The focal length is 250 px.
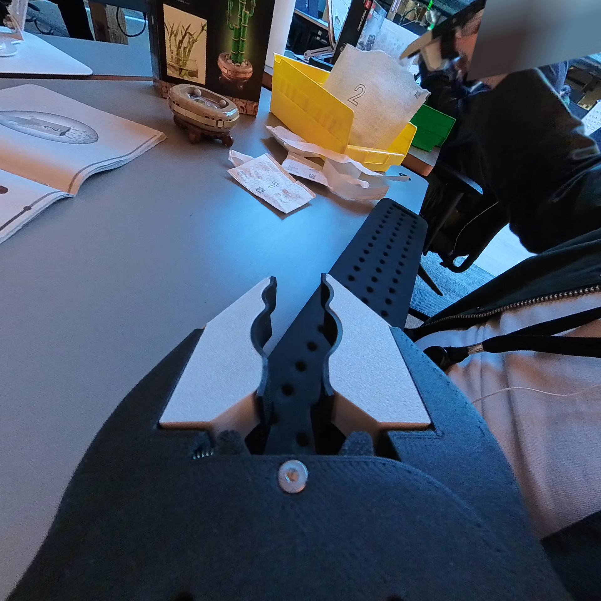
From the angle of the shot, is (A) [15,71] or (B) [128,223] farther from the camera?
(A) [15,71]

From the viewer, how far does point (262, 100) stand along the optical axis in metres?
0.646

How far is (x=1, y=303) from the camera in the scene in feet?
0.553

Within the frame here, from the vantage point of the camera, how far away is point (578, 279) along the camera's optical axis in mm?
233

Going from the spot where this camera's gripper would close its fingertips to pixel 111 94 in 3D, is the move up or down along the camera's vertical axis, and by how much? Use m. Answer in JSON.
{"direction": "up", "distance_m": 0.315}

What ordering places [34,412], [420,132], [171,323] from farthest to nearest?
[420,132] → [171,323] → [34,412]

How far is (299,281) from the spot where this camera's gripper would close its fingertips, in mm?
124

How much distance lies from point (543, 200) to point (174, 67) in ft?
2.080

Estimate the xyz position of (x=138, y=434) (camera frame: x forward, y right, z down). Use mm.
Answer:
(61, -39, 33)

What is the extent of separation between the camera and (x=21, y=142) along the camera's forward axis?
25.5 centimetres

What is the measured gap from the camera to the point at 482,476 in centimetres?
5.3

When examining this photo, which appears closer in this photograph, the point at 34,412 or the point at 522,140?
the point at 34,412

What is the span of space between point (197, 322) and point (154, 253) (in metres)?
0.086

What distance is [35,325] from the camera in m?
0.167

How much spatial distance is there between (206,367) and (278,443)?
3.95 inches

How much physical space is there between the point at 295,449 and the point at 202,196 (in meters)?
0.299

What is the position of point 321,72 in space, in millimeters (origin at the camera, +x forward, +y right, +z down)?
(627, 53, -567)

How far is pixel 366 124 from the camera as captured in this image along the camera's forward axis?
0.586m

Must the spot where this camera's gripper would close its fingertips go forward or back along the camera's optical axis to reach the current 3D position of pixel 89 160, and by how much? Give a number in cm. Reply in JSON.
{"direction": "forward", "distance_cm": 12.1}

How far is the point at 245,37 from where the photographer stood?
1.477 feet

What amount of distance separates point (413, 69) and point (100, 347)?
1091 millimetres

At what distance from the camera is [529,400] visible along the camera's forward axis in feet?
0.642

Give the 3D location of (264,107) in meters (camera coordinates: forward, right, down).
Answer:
(0.620, -0.088, -0.475)

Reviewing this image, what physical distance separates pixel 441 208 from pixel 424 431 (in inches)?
48.41

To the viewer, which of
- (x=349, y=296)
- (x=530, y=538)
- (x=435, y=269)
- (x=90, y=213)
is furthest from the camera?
(x=435, y=269)

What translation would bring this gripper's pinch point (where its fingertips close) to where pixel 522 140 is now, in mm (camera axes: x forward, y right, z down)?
(251, 356, -243)
